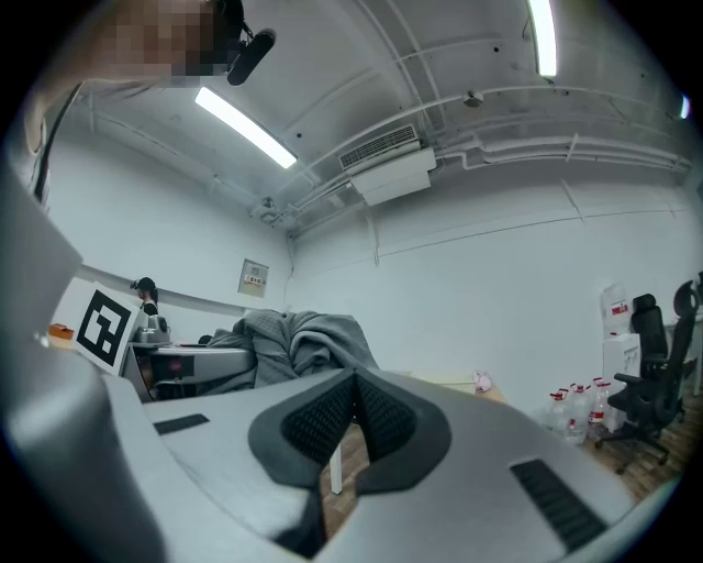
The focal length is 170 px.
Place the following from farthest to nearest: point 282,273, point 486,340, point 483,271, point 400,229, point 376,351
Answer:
1. point 282,273
2. point 400,229
3. point 376,351
4. point 483,271
5. point 486,340

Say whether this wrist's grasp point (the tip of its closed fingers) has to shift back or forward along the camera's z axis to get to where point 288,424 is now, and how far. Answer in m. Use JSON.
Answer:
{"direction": "back", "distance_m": 0.049}

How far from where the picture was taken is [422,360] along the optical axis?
1623 millimetres

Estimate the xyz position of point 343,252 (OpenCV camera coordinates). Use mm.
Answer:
(-163, -475, 2586)

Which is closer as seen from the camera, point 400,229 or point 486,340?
point 486,340

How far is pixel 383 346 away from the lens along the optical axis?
189.1 cm

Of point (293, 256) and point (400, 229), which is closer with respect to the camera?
point (400, 229)

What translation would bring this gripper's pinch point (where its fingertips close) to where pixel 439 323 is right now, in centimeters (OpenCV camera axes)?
(92.6, 38.8, 151.7)

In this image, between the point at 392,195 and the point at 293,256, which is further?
the point at 293,256

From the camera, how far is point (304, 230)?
3146 millimetres

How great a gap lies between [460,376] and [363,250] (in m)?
1.941

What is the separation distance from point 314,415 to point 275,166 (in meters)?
2.870

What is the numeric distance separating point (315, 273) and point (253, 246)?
121.6cm

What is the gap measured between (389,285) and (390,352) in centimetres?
81.0

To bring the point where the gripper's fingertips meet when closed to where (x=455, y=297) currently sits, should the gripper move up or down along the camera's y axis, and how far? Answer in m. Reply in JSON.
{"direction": "down", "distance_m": 0.107}

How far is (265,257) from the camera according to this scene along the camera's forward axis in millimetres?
2789

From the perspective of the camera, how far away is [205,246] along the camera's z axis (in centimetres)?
194.4

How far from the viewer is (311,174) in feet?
6.984

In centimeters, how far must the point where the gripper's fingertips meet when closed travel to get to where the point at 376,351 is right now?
200.2

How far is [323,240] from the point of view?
9.557ft

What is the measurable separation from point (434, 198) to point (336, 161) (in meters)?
1.487

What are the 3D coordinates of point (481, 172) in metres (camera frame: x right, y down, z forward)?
(1.752, -1.511, 1.684)

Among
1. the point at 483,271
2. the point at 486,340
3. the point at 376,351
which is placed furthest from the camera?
the point at 376,351

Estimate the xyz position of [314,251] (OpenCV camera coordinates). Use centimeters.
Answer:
(-71.4, -57.3, 297.3)

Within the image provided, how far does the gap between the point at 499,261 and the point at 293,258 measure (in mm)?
3332

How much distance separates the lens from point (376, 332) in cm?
198.2

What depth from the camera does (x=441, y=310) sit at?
1649 millimetres
